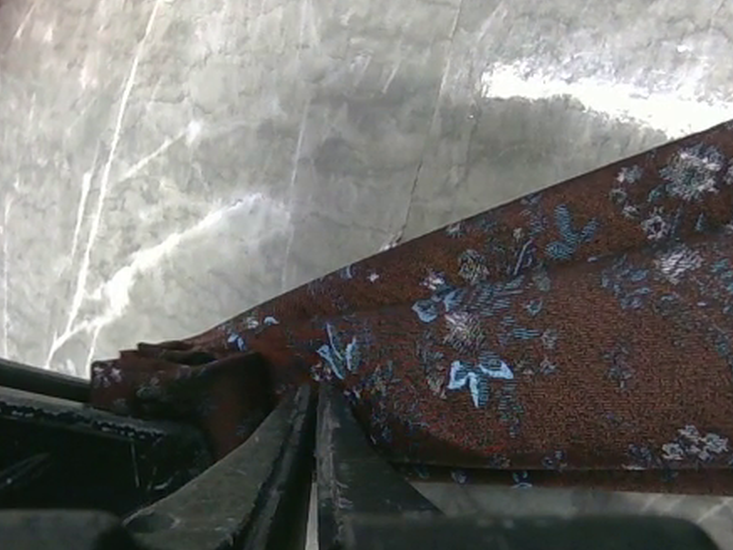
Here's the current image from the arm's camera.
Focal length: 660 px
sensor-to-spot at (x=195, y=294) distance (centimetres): 20
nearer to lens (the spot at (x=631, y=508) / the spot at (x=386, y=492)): spot at (x=386, y=492)
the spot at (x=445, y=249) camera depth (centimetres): 13
